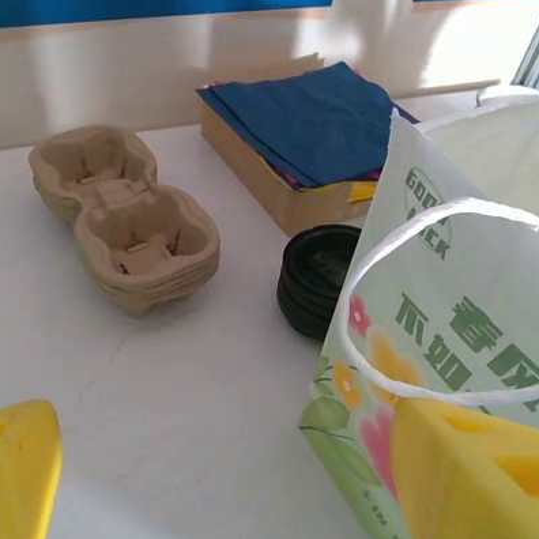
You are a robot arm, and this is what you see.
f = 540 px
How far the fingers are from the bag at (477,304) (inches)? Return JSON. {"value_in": 5.4}
